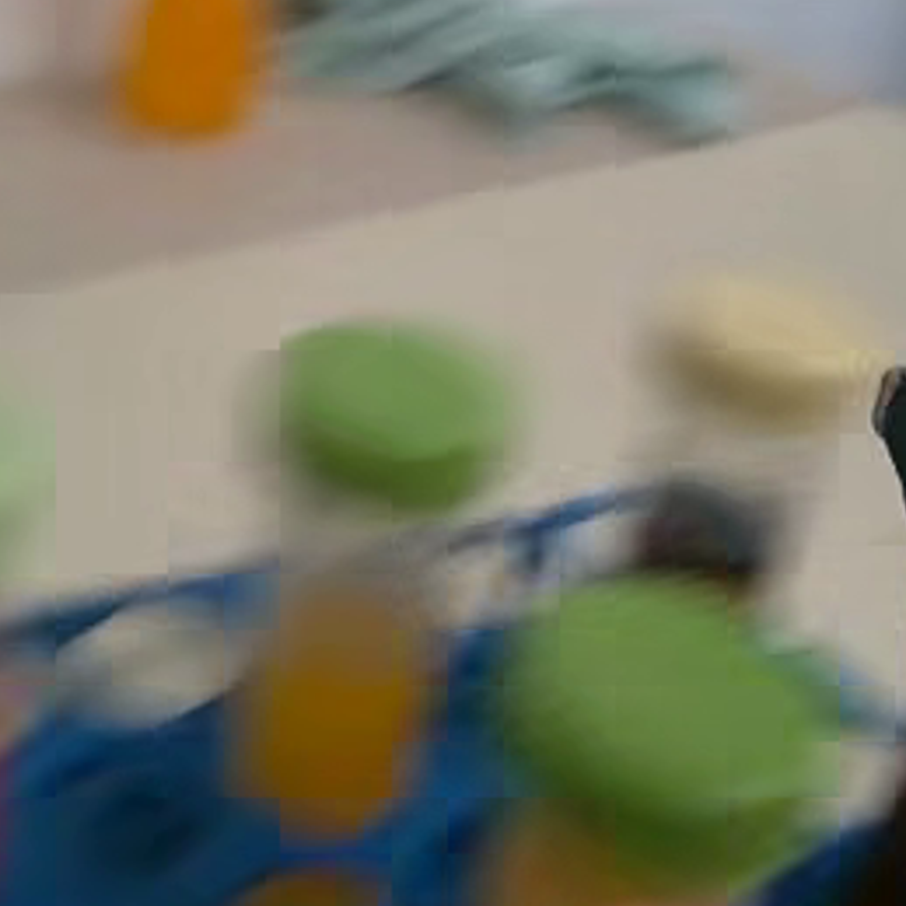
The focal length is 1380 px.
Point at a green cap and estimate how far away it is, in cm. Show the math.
Pixel: (648, 715)
Edges: (545, 614), (796, 853)
Apparent size = √((796 - 545)² + (853 - 614)²) = 347 px
Actual size ≈ 3.4 cm
Depth = focal length × actual size / apparent size = 1380 × 3.4 / 347 = 13.5 cm
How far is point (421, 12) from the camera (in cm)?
70.5
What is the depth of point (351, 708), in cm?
20.5
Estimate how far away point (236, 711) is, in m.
0.220
